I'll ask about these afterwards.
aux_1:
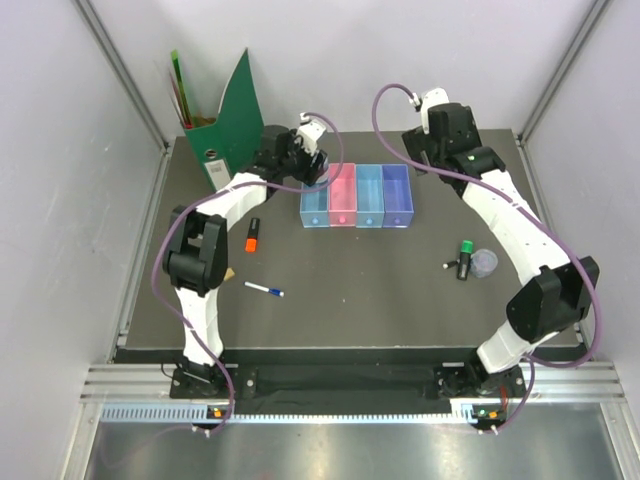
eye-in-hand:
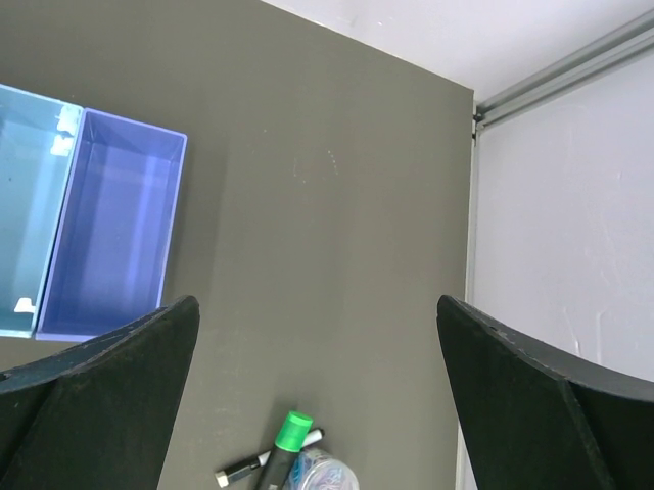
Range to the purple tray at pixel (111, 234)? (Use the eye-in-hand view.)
353 mm
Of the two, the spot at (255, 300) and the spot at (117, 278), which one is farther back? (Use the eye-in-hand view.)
The spot at (255, 300)
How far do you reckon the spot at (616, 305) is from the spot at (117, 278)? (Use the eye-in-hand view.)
489 mm
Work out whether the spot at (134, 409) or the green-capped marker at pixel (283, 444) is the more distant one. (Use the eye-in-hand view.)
The green-capped marker at pixel (283, 444)
